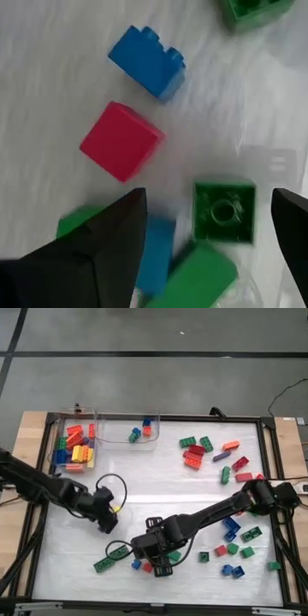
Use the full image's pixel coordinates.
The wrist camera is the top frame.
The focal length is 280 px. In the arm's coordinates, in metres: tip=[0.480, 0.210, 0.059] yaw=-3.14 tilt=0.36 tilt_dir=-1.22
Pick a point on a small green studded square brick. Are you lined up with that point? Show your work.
Small green studded square brick: at (223, 210)
Where the gripper would land: (210, 189)
Offset right in the image ≈ 0.007 m
Offset up in the image ≈ -0.011 m
Image right, in the arm's axes = (cos(yaw), sin(yaw)) = (cos(-3.14), sin(-3.14)) = (-1.000, -0.002)
Image up, in the arm's axes = (-sin(yaw), cos(yaw)) = (0.002, -1.000)
Move = offset right · image right + offset up · image up = 0.007 · (-1.000, -0.002) + (-0.011) · (0.002, -1.000) = (-0.007, 0.011) m
New position = tip + move = (0.480, 0.210) + (-0.007, 0.011) = (0.473, 0.221) m
Distance to move = √((-0.007)² + 0.011²) = 0.013 m
Lined up (within 0.02 m)? 0.013 < 0.02, so yes
